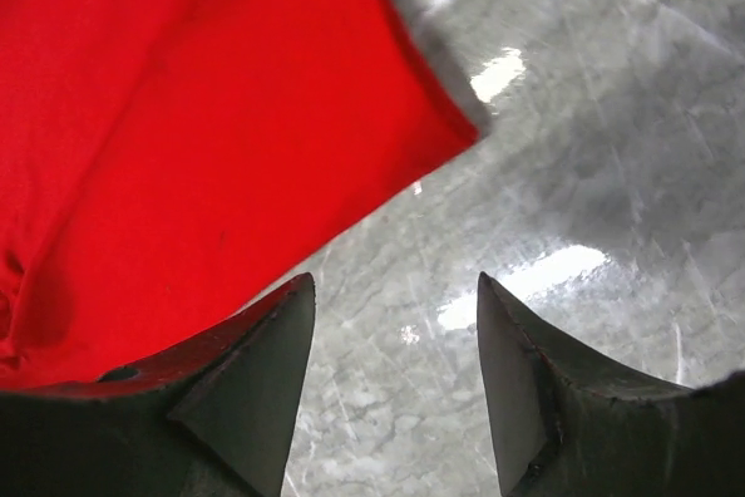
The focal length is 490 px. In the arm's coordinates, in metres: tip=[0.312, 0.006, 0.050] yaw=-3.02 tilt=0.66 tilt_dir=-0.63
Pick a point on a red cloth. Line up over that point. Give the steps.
Red cloth: at (218, 92)
Where the gripper would land: (454, 235)
Gap right in the picture ≈ -0.107 m
Gap up in the picture ≈ 0.044 m
Picture right, in the arm's axes = (cos(yaw), sin(yaw)) = (cos(-3.02), sin(-3.02)) = (-0.993, -0.121)
Picture up, in the arm's axes = (-sin(yaw), cos(yaw)) = (0.121, -0.993)
Move = gap right * picture right + gap up * picture up = -0.107 * (-0.993, -0.121) + 0.044 * (0.121, -0.993) = (0.112, -0.031) m
Target = tip + move = (0.312, 0.006) + (0.112, -0.031) = (0.424, -0.025) m
Distance to move = sqrt(0.112^2 + (-0.031)^2) = 0.116 m
Lined up to begin with (within 0.02 m)? 0.116 >= 0.02, so no
